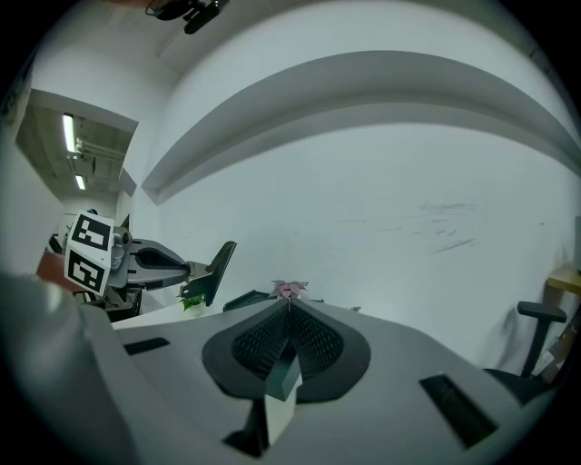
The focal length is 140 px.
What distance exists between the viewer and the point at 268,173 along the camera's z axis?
17.48 inches

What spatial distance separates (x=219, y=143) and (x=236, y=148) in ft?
0.484

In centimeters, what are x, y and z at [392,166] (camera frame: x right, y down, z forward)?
(28.0, -17.7, 29.5)

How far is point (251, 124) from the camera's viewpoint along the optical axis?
480 mm

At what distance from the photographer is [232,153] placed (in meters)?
0.521

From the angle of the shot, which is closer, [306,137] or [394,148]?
[394,148]

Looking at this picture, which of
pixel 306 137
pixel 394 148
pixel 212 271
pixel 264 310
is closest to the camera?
pixel 264 310

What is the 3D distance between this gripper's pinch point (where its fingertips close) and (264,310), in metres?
0.023

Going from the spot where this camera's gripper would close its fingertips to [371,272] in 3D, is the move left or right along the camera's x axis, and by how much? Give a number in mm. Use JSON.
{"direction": "right", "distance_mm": 223}

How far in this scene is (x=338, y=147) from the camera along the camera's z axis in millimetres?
353

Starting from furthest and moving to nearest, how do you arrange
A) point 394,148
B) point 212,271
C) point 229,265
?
point 229,265 > point 394,148 > point 212,271

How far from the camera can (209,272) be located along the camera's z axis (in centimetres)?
20.4

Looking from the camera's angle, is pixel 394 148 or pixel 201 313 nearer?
pixel 394 148

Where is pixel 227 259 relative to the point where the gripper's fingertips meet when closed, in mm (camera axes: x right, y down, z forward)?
(-90, -11, 98)

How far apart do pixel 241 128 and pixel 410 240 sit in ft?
2.391

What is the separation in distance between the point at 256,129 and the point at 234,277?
60.0cm

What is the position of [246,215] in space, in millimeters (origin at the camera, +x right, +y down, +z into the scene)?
(-150, -60, 475)

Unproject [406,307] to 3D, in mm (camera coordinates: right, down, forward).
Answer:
(316, 201, 273)

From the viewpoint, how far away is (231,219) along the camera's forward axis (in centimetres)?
50.6

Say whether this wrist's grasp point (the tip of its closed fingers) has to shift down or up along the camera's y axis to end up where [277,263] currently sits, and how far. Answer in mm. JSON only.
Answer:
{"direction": "down", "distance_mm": 45}

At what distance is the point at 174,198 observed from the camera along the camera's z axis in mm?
736

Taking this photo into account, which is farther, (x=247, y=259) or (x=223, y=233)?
(x=223, y=233)

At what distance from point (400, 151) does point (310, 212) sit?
317 mm

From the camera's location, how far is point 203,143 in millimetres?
540

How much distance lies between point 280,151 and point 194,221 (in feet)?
1.754

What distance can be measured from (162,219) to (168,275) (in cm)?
104.6

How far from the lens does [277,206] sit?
426mm
